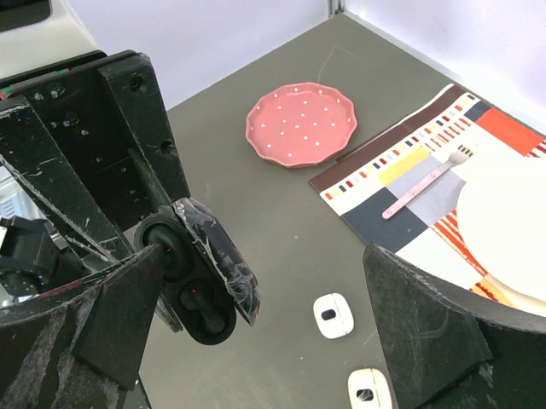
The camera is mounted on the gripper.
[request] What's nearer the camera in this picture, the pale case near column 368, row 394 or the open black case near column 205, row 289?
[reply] The open black case
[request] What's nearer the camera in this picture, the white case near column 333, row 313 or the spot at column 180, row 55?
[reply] The white case near column 333, row 313
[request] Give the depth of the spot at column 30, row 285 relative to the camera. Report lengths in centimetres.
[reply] Approximately 41.3 cm
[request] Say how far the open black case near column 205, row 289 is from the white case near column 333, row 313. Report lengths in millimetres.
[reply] Approximately 303 mm
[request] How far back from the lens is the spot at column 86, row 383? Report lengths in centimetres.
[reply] Approximately 8.6 cm
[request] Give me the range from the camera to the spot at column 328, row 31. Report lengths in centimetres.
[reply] Approximately 74.9 cm
